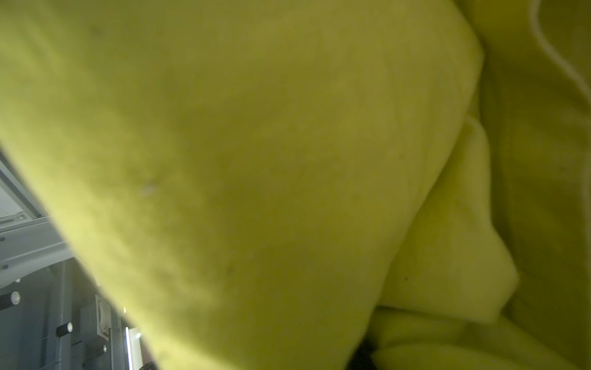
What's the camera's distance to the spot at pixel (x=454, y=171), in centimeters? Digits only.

6.4

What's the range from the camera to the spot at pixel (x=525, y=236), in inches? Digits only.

2.7

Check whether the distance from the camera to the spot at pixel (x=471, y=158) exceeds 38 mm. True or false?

true

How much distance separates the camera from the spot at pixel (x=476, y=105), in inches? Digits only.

2.6

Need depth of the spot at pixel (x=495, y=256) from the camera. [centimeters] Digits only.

6.4

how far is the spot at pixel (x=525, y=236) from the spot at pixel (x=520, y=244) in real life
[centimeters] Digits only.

0.3

